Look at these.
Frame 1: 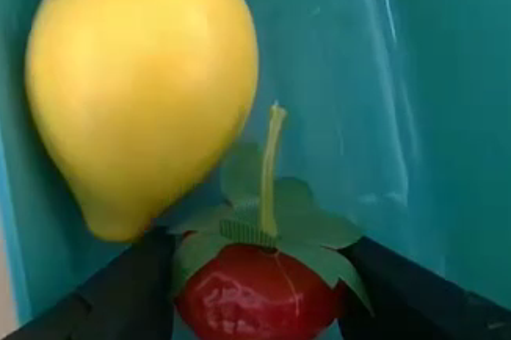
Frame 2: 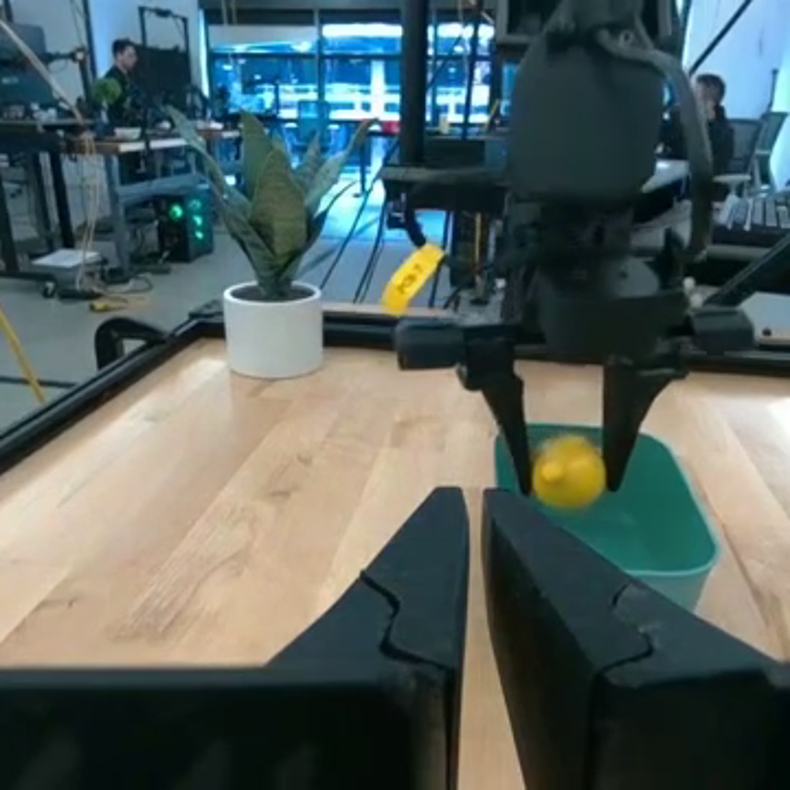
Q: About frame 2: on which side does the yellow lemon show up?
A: right
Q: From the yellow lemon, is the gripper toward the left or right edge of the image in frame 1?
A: right
